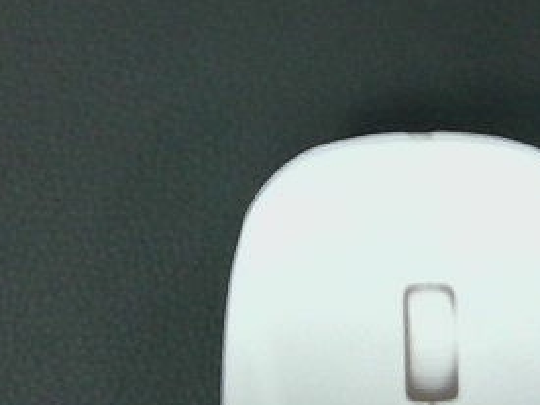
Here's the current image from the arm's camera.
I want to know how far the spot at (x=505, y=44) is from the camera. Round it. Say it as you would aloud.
Fifteen centimetres

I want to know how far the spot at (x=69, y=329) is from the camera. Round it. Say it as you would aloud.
Sixteen centimetres

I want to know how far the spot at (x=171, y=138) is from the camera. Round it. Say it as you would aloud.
Fifteen centimetres

